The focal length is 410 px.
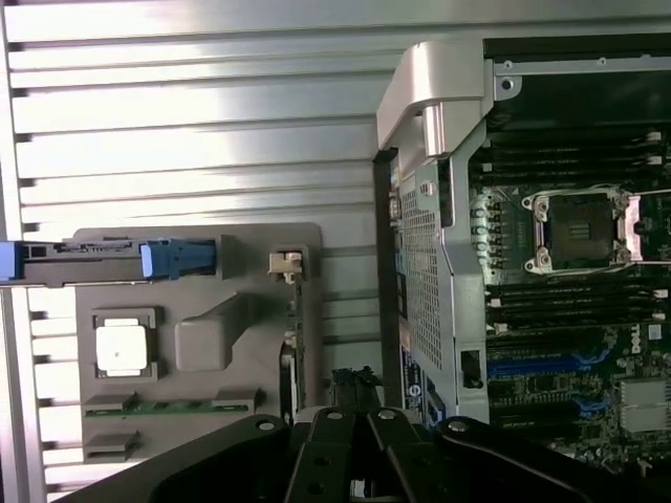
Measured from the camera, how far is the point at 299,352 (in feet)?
0.984

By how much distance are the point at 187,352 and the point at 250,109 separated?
0.767 feet

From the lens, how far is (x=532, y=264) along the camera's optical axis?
36.2 cm

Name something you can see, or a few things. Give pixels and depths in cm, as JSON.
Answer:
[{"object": "gpu", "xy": [295, 341], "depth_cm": 29.4}, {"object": "case", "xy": [419, 262], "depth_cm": 27.6}, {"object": "tray", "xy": [210, 246], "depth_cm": 32.0}]

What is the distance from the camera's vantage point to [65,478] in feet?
1.234

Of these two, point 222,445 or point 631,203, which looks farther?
point 631,203

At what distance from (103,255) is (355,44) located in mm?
282

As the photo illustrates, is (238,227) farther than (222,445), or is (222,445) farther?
(238,227)

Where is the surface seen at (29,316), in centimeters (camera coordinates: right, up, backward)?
(-27.8, -5.5, -37.2)

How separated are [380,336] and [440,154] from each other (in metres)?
0.209

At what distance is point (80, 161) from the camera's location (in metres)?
0.370

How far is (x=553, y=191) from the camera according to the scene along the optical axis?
0.360 m

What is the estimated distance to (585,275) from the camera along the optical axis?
1.191 ft

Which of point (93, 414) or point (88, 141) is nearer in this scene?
point (93, 414)

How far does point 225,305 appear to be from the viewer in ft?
0.957

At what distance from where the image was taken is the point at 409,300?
0.315m

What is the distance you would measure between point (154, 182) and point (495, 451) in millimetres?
361

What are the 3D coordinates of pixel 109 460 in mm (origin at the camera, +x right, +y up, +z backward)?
(-191, -174, -347)
